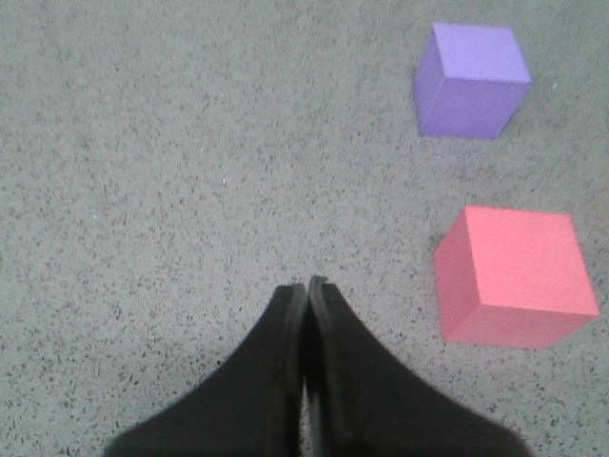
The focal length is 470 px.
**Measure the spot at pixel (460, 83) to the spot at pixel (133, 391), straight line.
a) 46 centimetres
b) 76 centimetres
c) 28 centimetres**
c

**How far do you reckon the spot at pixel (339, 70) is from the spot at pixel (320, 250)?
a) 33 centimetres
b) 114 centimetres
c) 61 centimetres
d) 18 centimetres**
d

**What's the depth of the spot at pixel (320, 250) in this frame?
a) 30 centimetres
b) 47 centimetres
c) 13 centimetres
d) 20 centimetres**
a

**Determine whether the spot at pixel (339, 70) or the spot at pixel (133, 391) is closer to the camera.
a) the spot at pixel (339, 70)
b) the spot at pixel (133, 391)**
b

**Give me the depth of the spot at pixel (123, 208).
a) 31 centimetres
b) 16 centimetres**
a

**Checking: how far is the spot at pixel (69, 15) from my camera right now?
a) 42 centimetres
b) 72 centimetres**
a

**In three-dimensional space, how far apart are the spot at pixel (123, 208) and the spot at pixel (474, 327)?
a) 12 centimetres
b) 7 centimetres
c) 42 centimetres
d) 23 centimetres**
d

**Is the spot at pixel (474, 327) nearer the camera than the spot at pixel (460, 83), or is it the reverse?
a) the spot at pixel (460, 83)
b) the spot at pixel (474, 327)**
b

